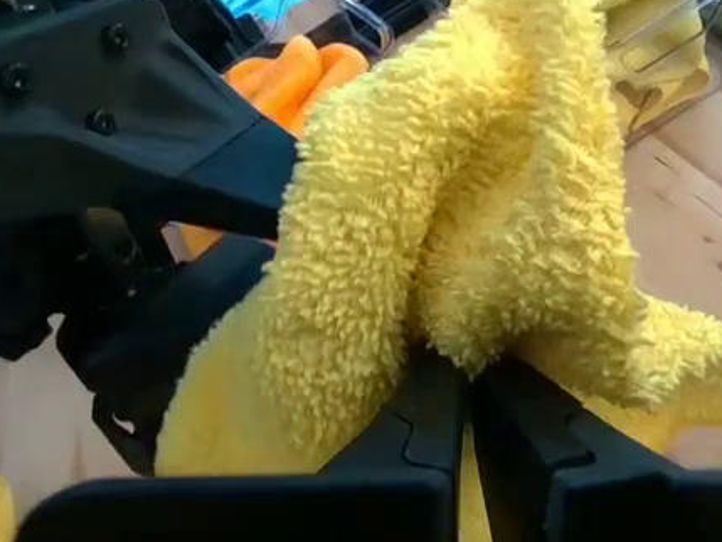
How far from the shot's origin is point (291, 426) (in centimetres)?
10.1

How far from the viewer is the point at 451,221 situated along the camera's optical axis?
0.097 metres

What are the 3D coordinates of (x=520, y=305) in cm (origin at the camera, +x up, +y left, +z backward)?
(-0.6, -2.6, -8.7)

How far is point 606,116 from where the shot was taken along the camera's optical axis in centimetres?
8.9

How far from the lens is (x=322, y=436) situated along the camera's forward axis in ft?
0.329

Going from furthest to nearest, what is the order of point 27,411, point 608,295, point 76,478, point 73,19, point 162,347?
point 27,411
point 76,478
point 162,347
point 73,19
point 608,295

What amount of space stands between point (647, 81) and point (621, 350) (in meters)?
0.348

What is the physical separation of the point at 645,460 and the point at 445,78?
6.5cm

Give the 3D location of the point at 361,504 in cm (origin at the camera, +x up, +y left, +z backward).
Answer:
(-1.5, 0.0, -3.5)

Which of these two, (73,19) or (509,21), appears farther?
(73,19)

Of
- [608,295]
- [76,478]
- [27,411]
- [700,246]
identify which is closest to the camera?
[608,295]

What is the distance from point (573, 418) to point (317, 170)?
5.4cm

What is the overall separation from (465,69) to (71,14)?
0.083 metres

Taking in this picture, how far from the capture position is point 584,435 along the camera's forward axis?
6.4 cm

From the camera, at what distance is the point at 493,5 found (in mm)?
96

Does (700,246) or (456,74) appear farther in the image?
(700,246)

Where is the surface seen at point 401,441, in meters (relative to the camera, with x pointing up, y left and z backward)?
(-0.020, -0.005, -0.065)

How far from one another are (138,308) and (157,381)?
21 millimetres

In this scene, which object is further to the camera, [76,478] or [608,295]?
[76,478]

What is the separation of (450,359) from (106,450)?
1.410 feet

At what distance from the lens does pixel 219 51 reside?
1.666 feet

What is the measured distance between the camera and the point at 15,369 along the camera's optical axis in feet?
1.786

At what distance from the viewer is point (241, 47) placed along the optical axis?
1.717 ft
